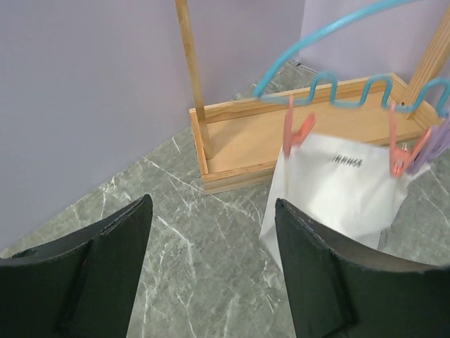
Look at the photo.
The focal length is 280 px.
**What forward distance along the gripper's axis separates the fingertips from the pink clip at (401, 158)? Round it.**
11 cm forward.

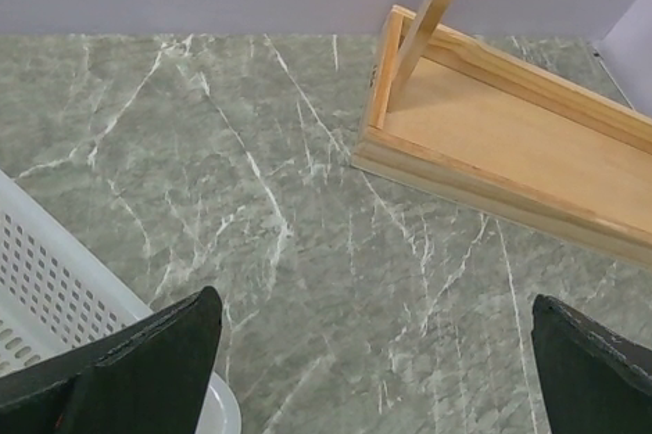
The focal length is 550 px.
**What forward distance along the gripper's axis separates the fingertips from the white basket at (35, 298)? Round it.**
12 cm forward.

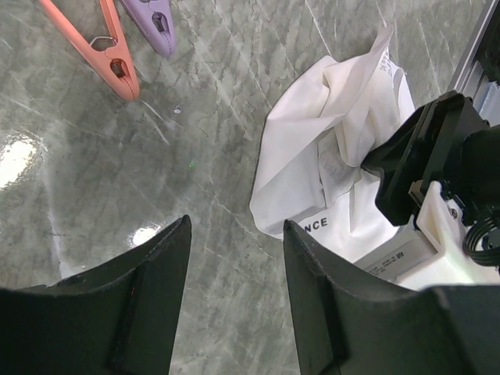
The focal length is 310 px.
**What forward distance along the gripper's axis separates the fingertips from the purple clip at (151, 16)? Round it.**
11 cm forward.

